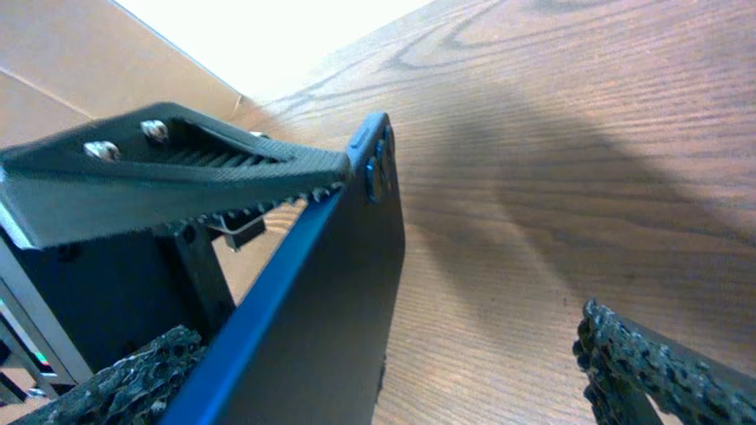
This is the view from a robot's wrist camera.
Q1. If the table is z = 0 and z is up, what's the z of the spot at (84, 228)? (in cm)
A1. 22.8 centimetres

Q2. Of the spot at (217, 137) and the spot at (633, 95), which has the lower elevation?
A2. the spot at (633, 95)

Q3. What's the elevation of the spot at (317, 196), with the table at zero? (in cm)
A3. 19.3 centimetres

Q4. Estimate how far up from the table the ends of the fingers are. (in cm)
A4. 16.7 centimetres

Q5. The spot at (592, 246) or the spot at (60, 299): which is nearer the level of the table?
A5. the spot at (592, 246)

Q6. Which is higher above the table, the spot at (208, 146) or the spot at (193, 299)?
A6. the spot at (208, 146)

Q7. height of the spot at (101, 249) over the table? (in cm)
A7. 21.8 centimetres

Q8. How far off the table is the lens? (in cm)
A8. 24.2 centimetres

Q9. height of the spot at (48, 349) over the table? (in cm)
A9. 21.8 centimetres

